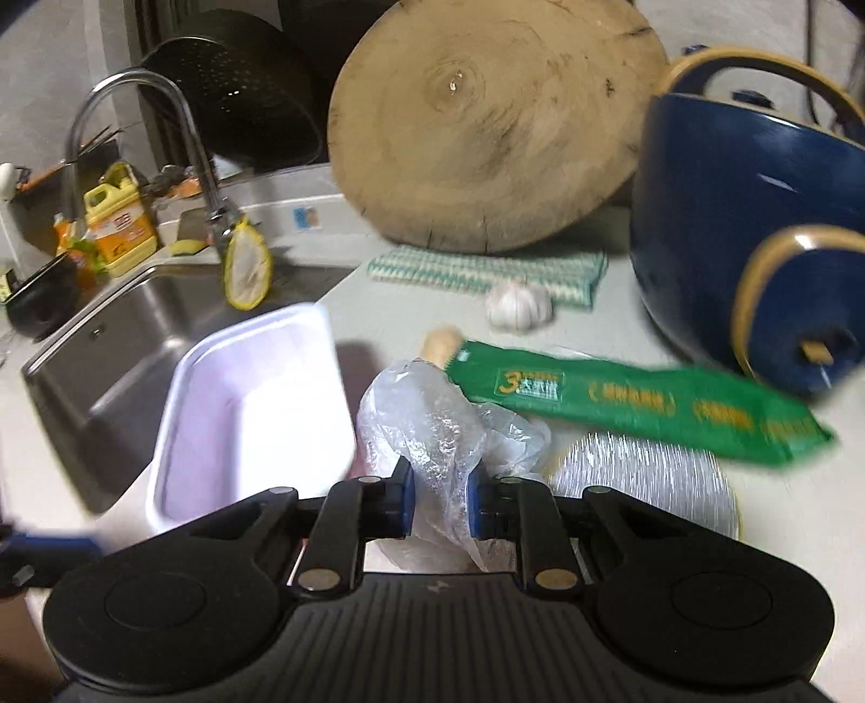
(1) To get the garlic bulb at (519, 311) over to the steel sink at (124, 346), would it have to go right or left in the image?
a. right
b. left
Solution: b
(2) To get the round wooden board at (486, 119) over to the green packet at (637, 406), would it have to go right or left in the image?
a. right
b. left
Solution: a
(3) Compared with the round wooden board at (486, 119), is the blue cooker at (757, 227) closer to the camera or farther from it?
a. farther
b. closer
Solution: b
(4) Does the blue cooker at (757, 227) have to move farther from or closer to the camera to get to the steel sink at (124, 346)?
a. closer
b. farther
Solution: b
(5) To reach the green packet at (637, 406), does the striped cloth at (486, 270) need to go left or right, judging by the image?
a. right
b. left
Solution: a
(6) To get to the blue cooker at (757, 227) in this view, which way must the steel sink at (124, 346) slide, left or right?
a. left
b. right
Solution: b
